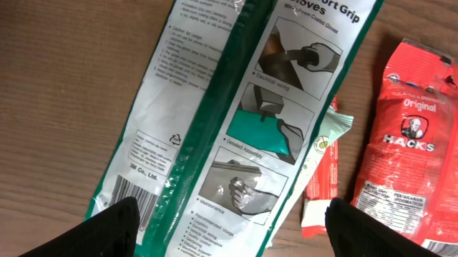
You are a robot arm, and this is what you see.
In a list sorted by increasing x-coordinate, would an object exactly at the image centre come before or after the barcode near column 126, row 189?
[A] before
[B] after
B
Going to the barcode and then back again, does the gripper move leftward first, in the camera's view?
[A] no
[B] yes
B
